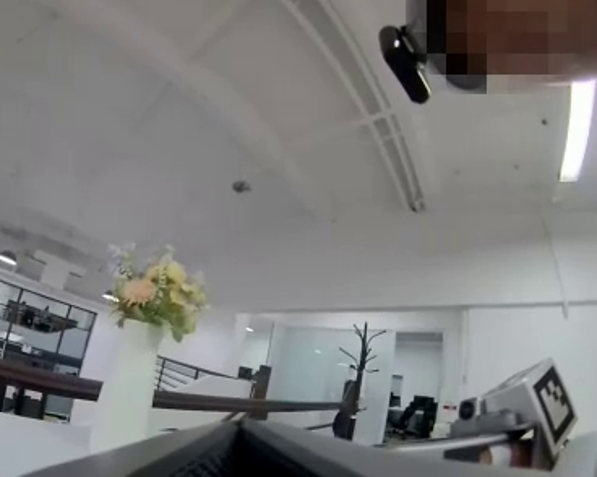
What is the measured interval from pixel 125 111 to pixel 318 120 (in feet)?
6.652

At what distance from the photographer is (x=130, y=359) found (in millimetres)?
285

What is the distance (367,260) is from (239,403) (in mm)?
2530

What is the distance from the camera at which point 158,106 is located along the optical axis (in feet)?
7.501

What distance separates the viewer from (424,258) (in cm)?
293.7

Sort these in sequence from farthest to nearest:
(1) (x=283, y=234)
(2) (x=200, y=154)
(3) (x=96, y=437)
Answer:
1. (1) (x=283, y=234)
2. (2) (x=200, y=154)
3. (3) (x=96, y=437)

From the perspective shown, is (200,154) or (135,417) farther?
(200,154)

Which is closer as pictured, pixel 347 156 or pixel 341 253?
pixel 347 156

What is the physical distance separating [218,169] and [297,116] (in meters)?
1.219

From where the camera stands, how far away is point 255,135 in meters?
2.616

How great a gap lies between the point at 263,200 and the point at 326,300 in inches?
66.67

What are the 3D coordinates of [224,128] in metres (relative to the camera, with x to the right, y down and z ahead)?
(-0.725, -1.198, 2.543)

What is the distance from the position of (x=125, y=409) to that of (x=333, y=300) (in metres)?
3.091

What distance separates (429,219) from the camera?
3.148 m

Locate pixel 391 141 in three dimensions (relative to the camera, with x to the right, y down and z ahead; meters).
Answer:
(0.930, -0.964, 2.495)

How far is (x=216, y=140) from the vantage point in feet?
8.973

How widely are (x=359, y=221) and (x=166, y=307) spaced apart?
3455 mm

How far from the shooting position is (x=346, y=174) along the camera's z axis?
316.1cm

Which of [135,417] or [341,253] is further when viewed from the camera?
[341,253]

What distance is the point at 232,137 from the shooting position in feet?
8.701

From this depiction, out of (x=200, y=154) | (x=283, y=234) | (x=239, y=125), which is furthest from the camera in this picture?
(x=283, y=234)

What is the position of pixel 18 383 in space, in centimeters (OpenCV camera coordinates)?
(-83.8, 39.3, 33.7)

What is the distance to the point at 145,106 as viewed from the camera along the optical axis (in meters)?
2.222
